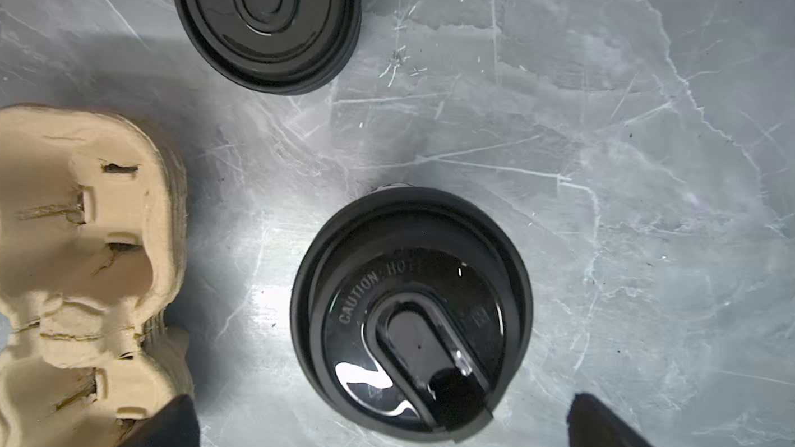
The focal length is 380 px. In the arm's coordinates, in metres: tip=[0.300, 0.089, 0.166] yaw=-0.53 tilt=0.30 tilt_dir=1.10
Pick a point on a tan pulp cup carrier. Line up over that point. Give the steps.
Tan pulp cup carrier: pixel (68, 184)
Where the gripper would land: (380, 342)
Error right in the picture ≈ -0.183 m
Error up in the picture ≈ 0.035 m
Picture right, in the arm's axes = (cos(yaw), sin(yaw)) = (cos(-0.53), sin(-0.53)) = (0.863, -0.506)
Picture up, in the arm's axes = (-sin(yaw), cos(yaw)) = (0.506, 0.863)
Move = error right × picture right + error up × picture up = -0.183 × (0.863, -0.506) + 0.035 × (0.506, 0.863) = (-0.140, 0.123) m
Target = tip + move = (0.300, 0.089) + (-0.140, 0.123) = (0.160, 0.212) m
Distance to move = √((-0.140)² + 0.123²) = 0.186 m
Lined up before the move (within 0.02 m)? 0.186 ≥ 0.02, so no
